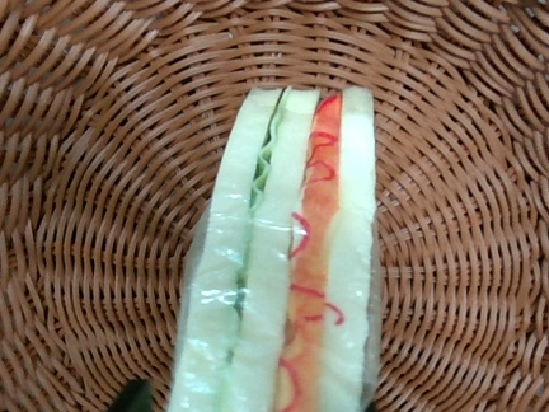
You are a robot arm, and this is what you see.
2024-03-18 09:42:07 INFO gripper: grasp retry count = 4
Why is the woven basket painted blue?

The woven basket isn't blue; it's brown.

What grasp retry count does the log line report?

The log line reports a grasp retry count of 4.

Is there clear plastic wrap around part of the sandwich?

Yes, there is.

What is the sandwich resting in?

A wicker basket.

In this picture, how far from the camera is the sandwich @ [284, 314] (millimetres)?

132 mm

